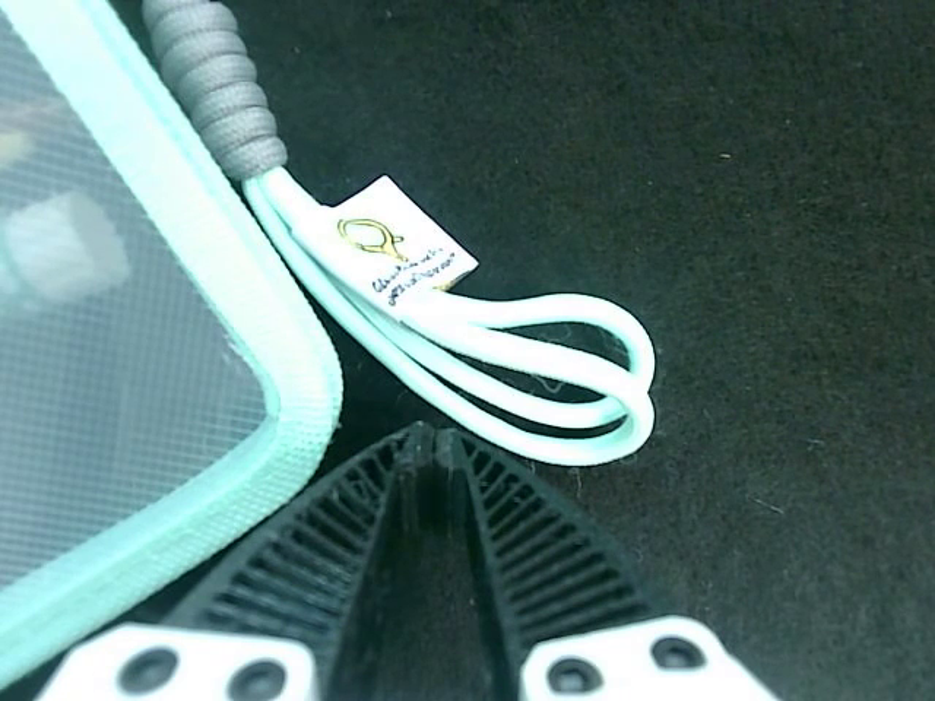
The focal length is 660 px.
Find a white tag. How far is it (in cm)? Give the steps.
Position in the image: (377, 241)
Edges: (339, 206), (429, 290)
Apparent size = √((429 - 339)² + (290 - 206)²) = 123 px
Physical size ≈ 2.7 cm
Distance = focal length × physical size / apparent size = 660 × 2.7 / 123 = 14.5 cm
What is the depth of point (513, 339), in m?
0.13
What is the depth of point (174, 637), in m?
0.08
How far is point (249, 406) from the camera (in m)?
0.14
